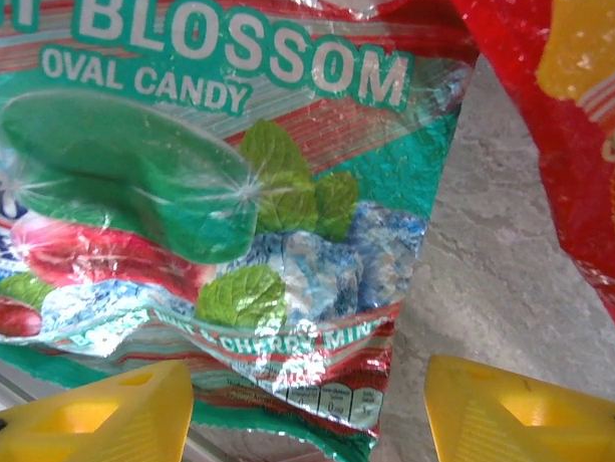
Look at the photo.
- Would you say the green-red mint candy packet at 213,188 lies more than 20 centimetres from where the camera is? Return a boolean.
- false
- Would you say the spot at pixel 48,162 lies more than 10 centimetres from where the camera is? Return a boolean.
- false
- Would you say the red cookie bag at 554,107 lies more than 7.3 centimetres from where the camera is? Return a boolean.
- false
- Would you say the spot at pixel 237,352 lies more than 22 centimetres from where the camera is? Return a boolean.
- false
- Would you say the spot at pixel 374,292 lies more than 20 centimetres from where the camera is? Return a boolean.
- false
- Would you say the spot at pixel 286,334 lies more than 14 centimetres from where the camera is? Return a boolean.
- false
